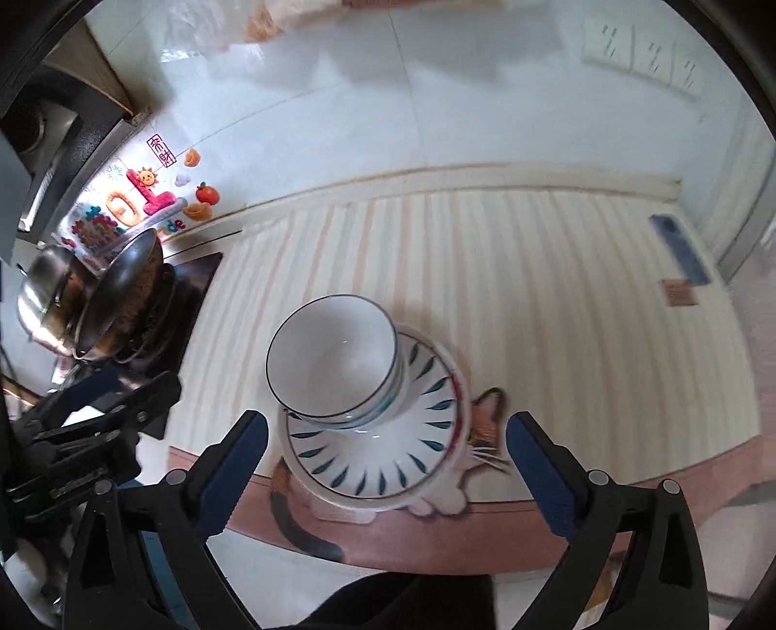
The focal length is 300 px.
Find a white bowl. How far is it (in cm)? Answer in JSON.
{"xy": [338, 344], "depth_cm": 26.1}
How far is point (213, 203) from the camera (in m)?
0.526
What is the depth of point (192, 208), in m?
0.533
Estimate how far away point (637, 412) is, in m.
0.248
